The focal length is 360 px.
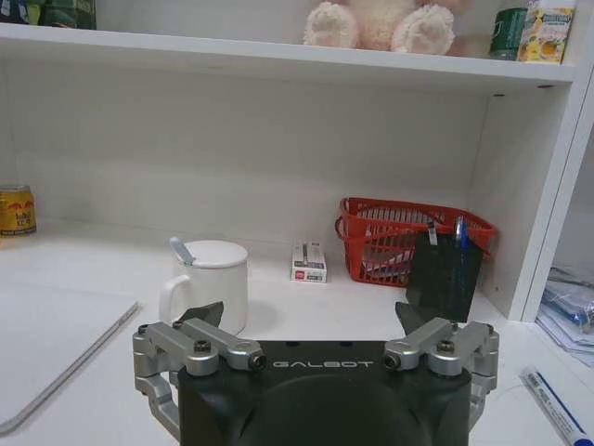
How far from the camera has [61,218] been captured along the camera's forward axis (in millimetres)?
811

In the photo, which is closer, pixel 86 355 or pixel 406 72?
pixel 86 355

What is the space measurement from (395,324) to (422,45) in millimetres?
366

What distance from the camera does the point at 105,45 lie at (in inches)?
18.77

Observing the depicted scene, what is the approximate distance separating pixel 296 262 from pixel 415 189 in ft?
0.970

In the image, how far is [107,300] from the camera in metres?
0.464

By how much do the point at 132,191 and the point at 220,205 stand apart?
0.196 m

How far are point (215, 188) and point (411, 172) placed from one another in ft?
1.312

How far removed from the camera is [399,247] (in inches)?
22.75

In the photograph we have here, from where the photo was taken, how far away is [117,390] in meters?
0.331

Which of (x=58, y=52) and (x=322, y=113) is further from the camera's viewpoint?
(x=322, y=113)

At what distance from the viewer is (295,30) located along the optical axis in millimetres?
669

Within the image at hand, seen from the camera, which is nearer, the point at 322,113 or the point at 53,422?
the point at 53,422

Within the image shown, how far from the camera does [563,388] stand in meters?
0.387

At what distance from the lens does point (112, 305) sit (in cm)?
45.4

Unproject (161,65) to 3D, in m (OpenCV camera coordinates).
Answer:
(-0.225, -0.277, 0.623)

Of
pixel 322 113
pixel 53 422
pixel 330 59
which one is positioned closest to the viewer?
pixel 53 422

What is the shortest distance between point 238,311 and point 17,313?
0.850 ft

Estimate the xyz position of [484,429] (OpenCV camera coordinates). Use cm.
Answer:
(17.2, 18.2, 32.1)

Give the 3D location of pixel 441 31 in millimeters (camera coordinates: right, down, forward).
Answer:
(186, -243, 449)

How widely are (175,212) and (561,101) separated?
0.690 metres

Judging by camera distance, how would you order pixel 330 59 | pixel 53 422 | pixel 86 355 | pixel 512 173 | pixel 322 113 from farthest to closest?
pixel 322 113 → pixel 512 173 → pixel 330 59 → pixel 86 355 → pixel 53 422

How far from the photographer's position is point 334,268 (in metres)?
0.664
